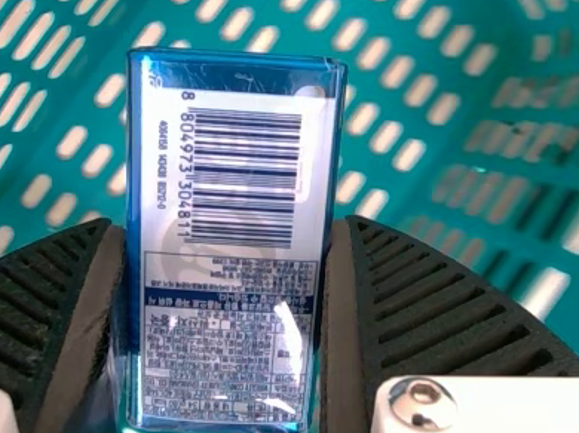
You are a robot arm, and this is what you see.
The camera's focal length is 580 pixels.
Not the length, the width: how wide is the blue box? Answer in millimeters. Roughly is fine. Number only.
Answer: 40
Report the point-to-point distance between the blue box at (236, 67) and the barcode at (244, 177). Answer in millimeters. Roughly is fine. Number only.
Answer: 21
